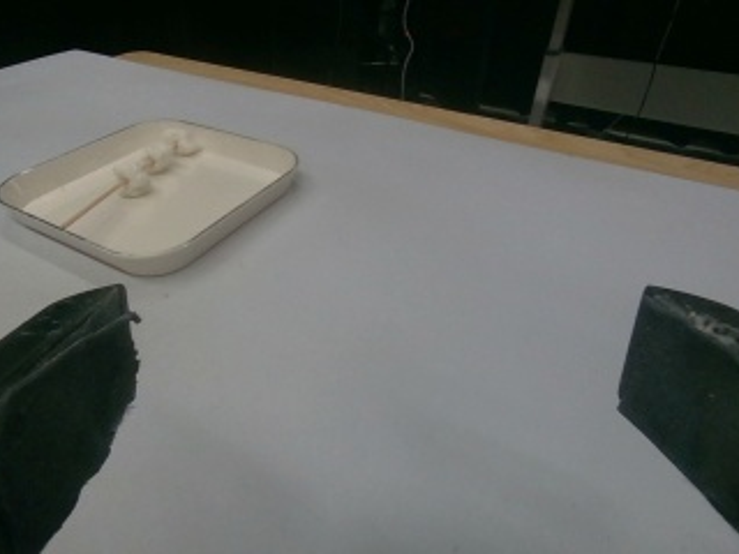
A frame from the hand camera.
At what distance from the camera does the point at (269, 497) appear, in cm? 16.9 cm.
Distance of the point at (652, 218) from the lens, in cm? Close to 32.9 cm.
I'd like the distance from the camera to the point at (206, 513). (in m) The point at (206, 513) sits about 0.163 m away.
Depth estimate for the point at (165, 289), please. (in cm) It's roughly 25.1 cm from the lens.
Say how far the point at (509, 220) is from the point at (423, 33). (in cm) Around 162.1 cm.
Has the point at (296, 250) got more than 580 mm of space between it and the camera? no
